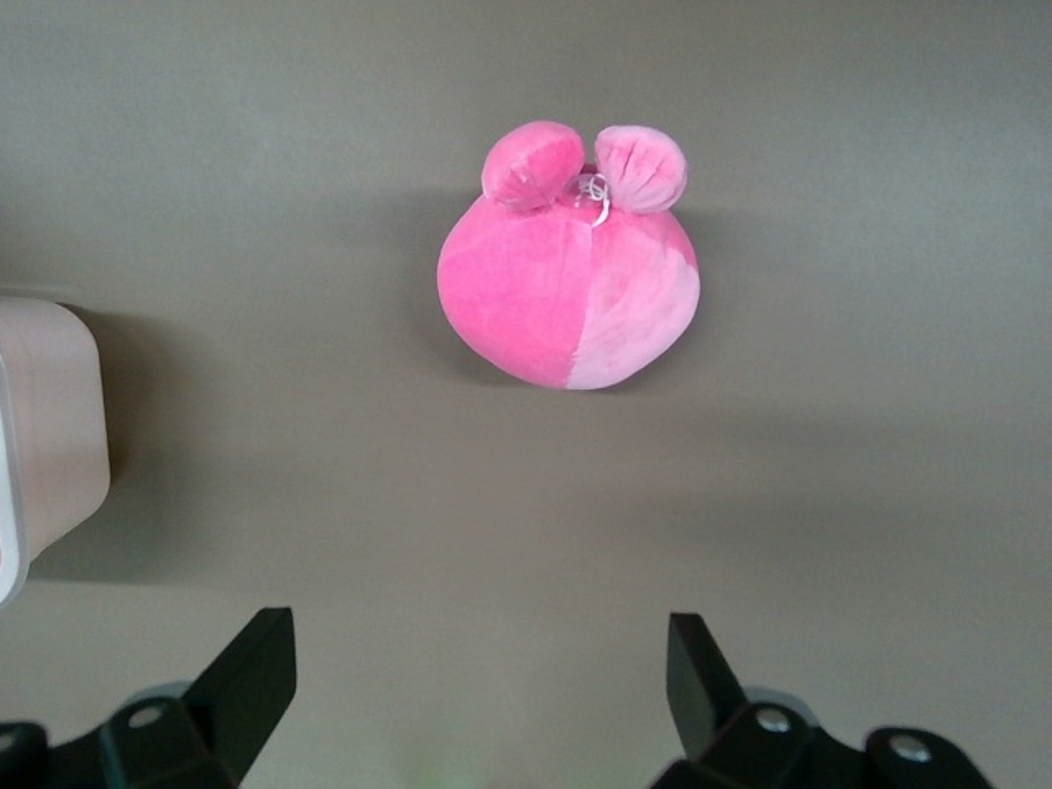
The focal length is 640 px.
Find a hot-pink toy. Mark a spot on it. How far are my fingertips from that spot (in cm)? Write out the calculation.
Where the fingertips would meet: at (488, 628), depth ≈ 16.4 cm
Hot-pink toy: at (571, 283), depth ≈ 38.6 cm
Forward = object depth − fingertip depth = 38.6 − 16.4 = 22.2 cm
Right of the fingertips ≈ 3.6 cm
Down from the fingertips ≈ -12.9 cm
Straight-line distance = √(forward² + right² + down²) = √(22.2² + 3.6² + (-12.9)²) = 25.9 cm
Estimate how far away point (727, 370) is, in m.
0.540
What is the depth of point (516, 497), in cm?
56.6
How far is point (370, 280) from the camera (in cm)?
52.6
